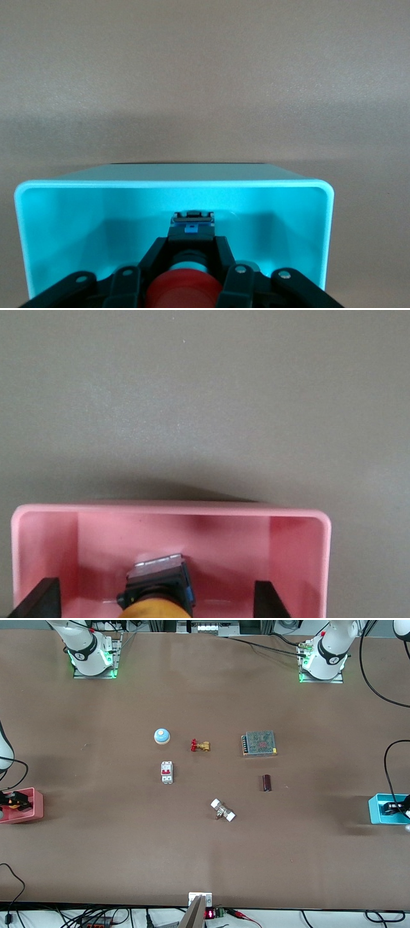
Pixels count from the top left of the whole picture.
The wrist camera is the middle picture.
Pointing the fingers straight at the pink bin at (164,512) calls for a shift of 0.2 centimeters to the right and 4.0 centimeters up.
